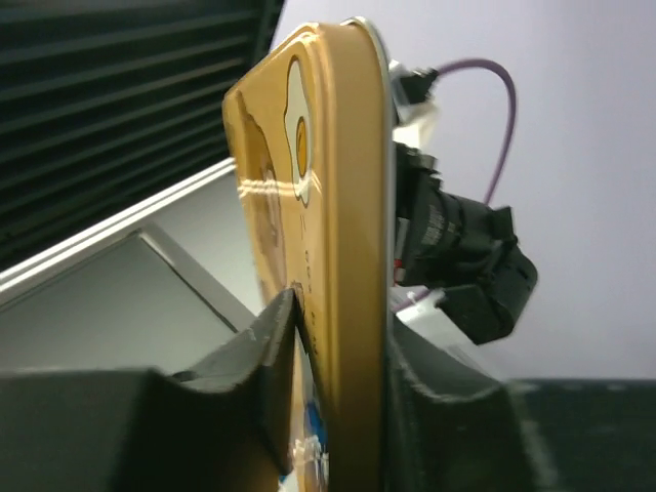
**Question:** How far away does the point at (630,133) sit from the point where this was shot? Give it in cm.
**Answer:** 50.1

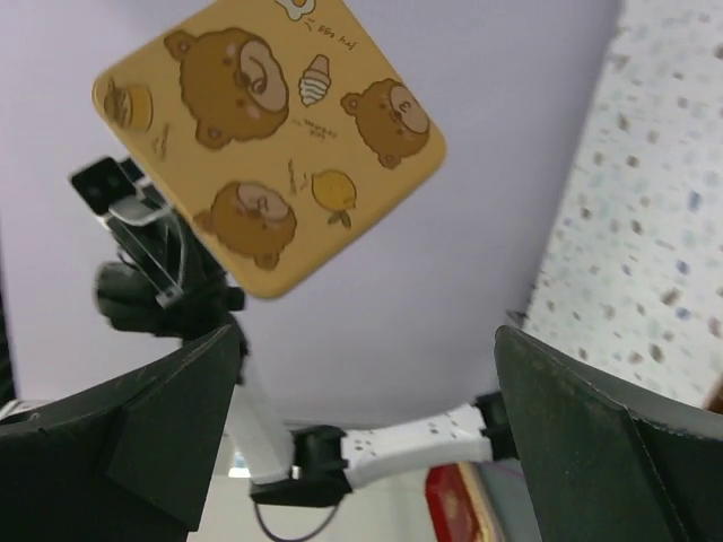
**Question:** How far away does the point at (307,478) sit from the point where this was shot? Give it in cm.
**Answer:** 57.3

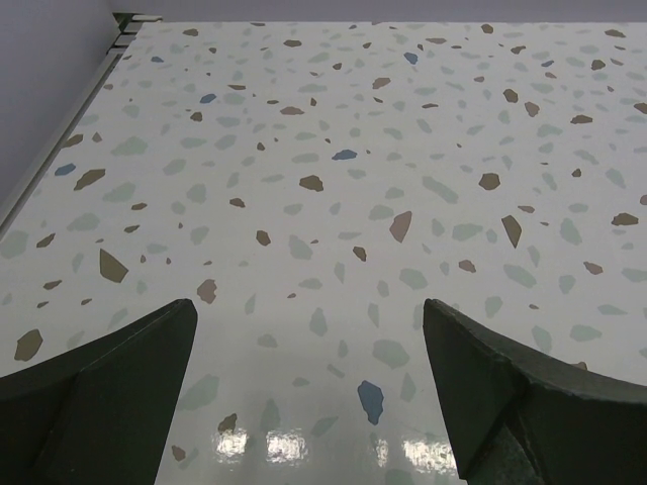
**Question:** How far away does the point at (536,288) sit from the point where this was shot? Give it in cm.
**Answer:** 23.5

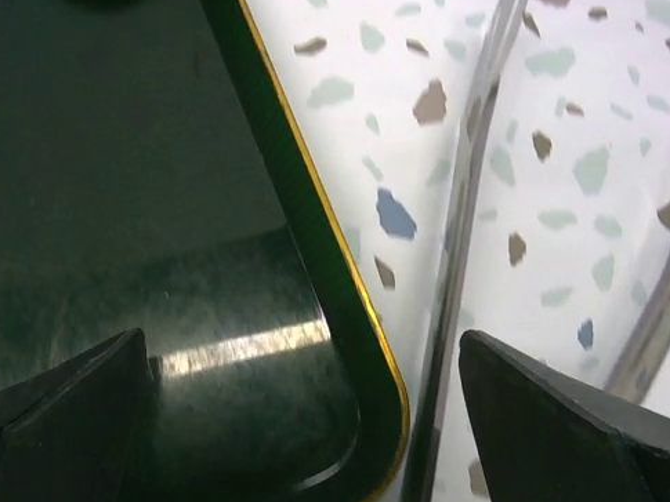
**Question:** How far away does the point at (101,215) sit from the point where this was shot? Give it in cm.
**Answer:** 18.0

